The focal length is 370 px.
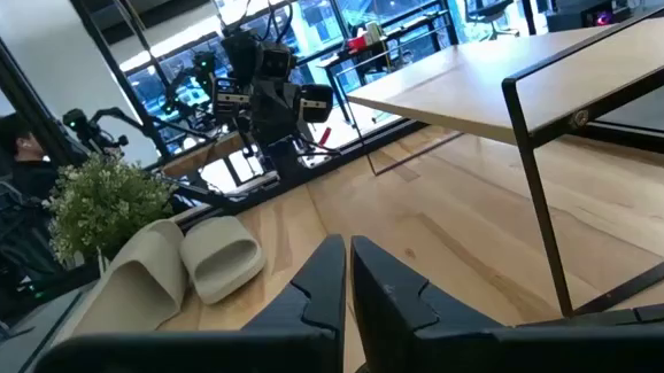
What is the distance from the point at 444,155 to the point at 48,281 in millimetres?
813

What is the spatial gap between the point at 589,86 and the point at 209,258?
17.62 inches

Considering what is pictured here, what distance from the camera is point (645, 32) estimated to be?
0.30 metres

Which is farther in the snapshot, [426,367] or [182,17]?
[182,17]

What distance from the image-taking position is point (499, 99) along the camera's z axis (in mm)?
305

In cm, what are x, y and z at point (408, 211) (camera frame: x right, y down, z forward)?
(10.1, 3.3, 49.7)

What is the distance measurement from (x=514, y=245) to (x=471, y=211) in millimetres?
84

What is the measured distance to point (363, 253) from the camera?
0.09 metres

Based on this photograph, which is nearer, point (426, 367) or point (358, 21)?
point (426, 367)

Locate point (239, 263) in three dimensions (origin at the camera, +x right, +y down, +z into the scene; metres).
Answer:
(-0.130, 0.108, 0.519)

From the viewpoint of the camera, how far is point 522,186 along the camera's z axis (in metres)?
0.45

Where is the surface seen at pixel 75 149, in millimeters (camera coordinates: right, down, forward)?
(-468, -67, 660)

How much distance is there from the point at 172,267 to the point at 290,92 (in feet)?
1.03

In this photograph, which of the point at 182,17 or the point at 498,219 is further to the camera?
the point at 182,17

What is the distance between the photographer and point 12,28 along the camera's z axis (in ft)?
8.50

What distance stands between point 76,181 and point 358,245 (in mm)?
592

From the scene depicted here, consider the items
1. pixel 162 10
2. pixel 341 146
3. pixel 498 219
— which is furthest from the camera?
pixel 162 10

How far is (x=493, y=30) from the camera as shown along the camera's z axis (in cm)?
375.9

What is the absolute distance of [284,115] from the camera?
0.56 metres

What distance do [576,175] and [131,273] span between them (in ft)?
1.76

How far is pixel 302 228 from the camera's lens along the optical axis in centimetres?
56.7

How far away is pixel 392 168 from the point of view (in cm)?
64.9

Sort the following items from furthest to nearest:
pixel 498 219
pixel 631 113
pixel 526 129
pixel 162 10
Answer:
pixel 162 10, pixel 631 113, pixel 498 219, pixel 526 129
